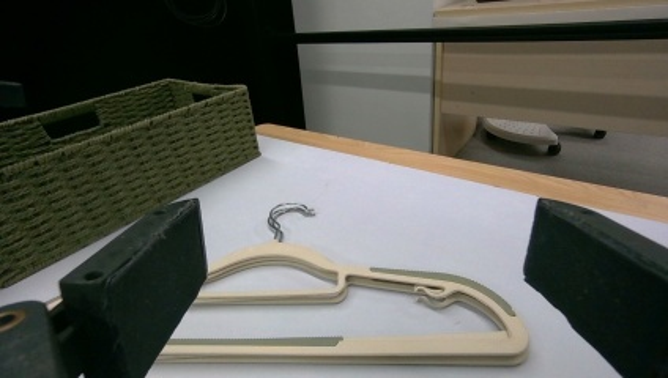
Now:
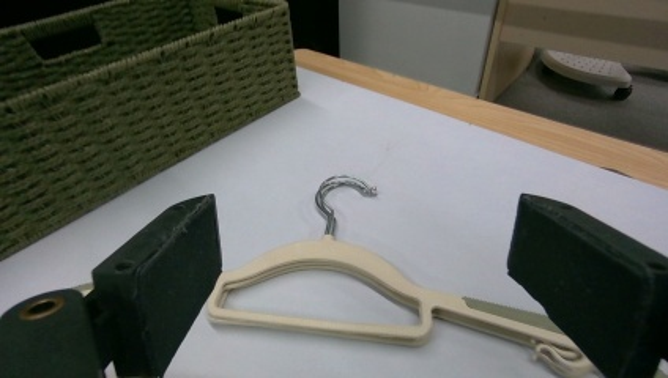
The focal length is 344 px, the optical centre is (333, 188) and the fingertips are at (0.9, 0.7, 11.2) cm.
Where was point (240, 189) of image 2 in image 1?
[210, 221]
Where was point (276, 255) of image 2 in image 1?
[234, 256]
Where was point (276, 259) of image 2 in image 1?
[234, 258]
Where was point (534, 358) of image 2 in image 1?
[416, 299]
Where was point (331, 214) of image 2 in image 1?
[278, 228]
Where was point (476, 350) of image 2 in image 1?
[377, 299]
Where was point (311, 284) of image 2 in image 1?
[261, 275]
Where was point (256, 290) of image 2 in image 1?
[218, 282]
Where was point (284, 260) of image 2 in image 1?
[240, 258]
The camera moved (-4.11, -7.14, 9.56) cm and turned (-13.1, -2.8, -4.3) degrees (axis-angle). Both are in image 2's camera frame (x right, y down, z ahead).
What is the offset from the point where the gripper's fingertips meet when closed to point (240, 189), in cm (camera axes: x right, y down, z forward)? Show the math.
Match in image 1: (210, 221)
Lens distortion: small
Without the rotation = (210, 221) rotated by (13.1, 2.8, 4.3) degrees = (229, 133)
Disparity in y = 133 - 189 = -56 px
Pixels from centre = 133 - 188 = -55 px
Depth = (focal length * move down - pixels from centre * move ahead) / disparity = (344 * (-7.14) - (-55) * 9.56) / (-56) = (-2456.16 - (-525.8)) / (-56) = -1930.36 / (-56) = 34.5 cm
Right of the camera = (x - centre x) * depth / focal length = (240 - 333) * 34.5 / 344 = -9.3 cm
Down from the camera = (y - centre y) * depth / focal length = (189 - 188) * 34.5 / 344 = 0.1 cm
Offset = (right, down, depth) - fingertips = (-9.3, 0.1, 34.5) - (0.9, 0.7, 11.2) = (-10.2, -0.6, 23.3) cm
Between the fingers? no
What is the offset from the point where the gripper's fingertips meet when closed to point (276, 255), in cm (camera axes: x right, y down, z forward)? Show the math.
Match in image 1: (234, 256)
Lens distortion: small
Without the rotation = (234, 256) rotated by (13.1, 2.8, 4.3) degrees = (252, 169)
Disparity in y = 169 - 255 = -86 px
Pixels from centre = 169 - 188 = -19 px
Depth = (focal length * move down - pixels from centre * move ahead) / disparity = (344 * (-7.14) - (-19) * 9.56) / (-86) = (-2456.16 - (-181.64)) / (-86) = -2274.52 / (-86) = 26.4 cm
Right of the camera = (x - centre x) * depth / focal length = (276 - 333) * 26.4 / 344 = -4.4 cm
Down from the camera = (y - centre y) * depth / focal length = (255 - 188) * 26.4 / 344 = 5.1 cm
Offset = (right, down, depth) - fingertips = (-4.4, 5.1, 26.4) - (0.9, 0.7, 11.2) = (-5.3, 4.4, 15.2) cm
Between the fingers? no
